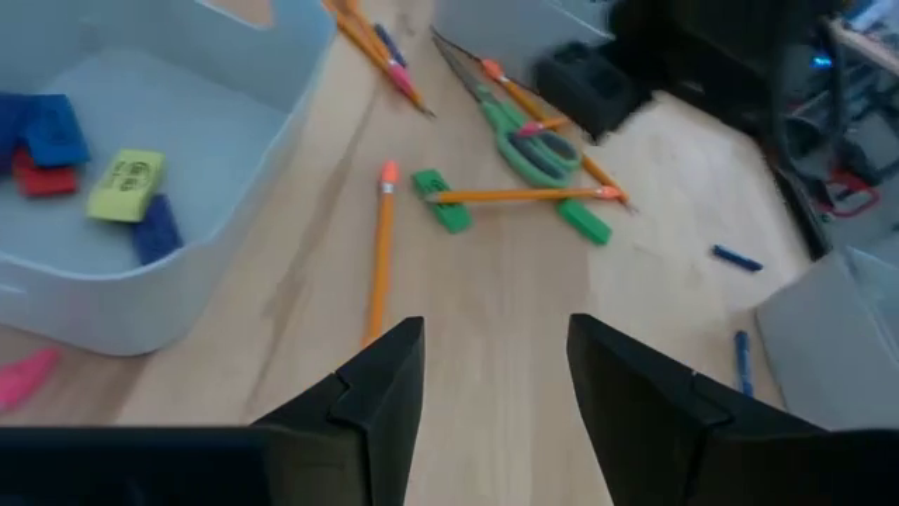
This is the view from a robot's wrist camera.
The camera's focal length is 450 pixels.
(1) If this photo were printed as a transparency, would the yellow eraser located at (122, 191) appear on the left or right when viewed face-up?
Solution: left
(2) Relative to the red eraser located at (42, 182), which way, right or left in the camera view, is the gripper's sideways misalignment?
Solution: right
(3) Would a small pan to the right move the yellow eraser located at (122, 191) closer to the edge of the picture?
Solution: yes
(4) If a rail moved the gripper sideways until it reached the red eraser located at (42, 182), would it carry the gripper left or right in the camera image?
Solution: left
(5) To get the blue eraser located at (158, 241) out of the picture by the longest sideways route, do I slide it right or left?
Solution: right
